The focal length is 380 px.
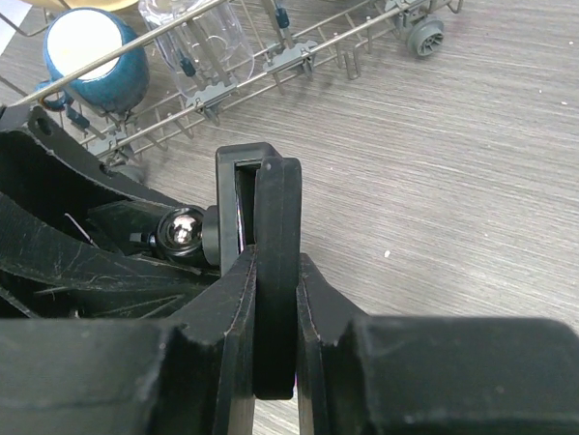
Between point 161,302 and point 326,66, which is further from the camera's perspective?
point 326,66

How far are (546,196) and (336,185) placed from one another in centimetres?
17.4

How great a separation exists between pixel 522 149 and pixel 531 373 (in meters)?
0.355

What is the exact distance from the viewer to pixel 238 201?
151 millimetres

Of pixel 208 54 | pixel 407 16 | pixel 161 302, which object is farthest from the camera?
pixel 407 16

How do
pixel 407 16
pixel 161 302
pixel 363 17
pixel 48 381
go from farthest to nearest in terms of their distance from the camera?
pixel 363 17 > pixel 407 16 > pixel 161 302 > pixel 48 381

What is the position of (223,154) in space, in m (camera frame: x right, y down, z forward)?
(-0.027, -0.026, 0.153)

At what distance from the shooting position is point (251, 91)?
0.379 metres

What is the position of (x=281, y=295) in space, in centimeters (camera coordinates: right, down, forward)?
(-0.2, 2.1, 10.5)

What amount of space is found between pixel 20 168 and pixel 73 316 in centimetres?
6.4

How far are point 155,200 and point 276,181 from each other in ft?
0.318

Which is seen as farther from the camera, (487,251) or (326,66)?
(326,66)

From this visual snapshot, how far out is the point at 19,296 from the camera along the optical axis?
127 millimetres

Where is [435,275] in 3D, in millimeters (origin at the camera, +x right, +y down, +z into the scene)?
(120, 48, 312)

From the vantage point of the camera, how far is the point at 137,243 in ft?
0.627

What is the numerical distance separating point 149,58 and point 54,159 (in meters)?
0.339

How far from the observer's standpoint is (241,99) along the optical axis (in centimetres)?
35.6

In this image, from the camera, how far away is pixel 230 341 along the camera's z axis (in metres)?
0.066

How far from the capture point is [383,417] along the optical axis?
0.030 meters

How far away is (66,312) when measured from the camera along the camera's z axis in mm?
149

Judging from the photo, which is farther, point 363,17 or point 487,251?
point 363,17

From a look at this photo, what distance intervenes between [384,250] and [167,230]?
0.688 feet

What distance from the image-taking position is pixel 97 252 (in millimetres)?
146
